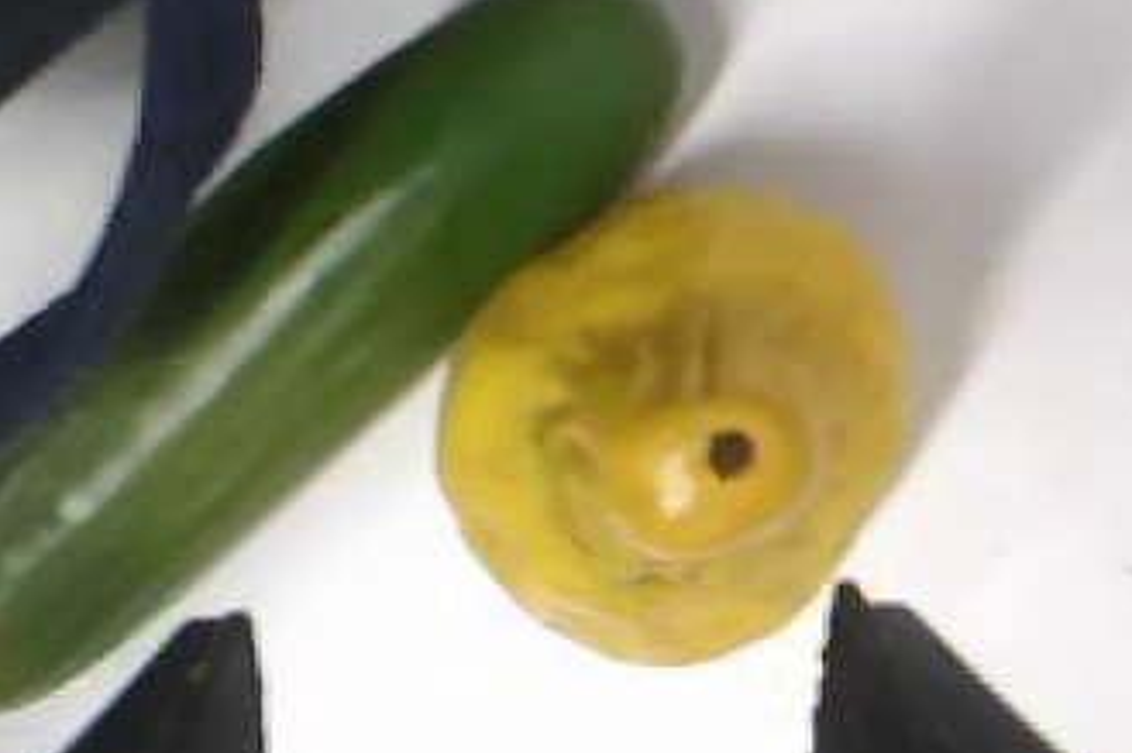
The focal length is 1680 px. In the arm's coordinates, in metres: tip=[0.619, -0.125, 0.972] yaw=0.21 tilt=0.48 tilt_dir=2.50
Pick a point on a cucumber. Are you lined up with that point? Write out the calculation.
Cucumber: pixel (349, 249)
Going straight down, the gripper lands at: (768, 509)
Offset right in the image ≈ -0.071 m
Offset up in the image ≈ 0.032 m
Image right, in the arm's axes = (cos(yaw), sin(yaw)) = (cos(0.21), sin(0.21)) = (0.978, 0.208)
Image up, in the arm's axes = (-sin(yaw), cos(yaw)) = (-0.208, 0.978)
Move = offset right × image right + offset up × image up = -0.071 × (0.978, 0.208) + 0.032 × (-0.208, 0.978) = (-0.076, 0.017) m
New position = tip + move = (0.619, -0.125) + (-0.076, 0.017) = (0.543, -0.108) m
Distance to move = √((-0.076)² + 0.017²) = 0.078 m
Lined up (within 0.02 m)? 0.078 ≥ 0.02, so no
